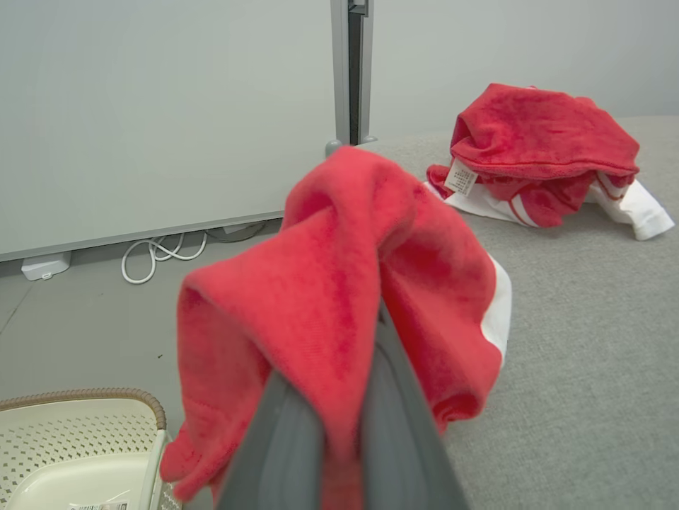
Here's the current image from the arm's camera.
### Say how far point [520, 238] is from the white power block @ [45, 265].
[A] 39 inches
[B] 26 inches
A

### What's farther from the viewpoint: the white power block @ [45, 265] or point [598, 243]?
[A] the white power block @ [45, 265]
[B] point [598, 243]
A

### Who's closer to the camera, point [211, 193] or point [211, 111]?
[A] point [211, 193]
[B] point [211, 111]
B

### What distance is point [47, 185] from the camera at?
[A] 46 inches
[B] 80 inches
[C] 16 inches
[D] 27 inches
D

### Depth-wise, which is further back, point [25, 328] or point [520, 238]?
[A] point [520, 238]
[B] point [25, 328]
B

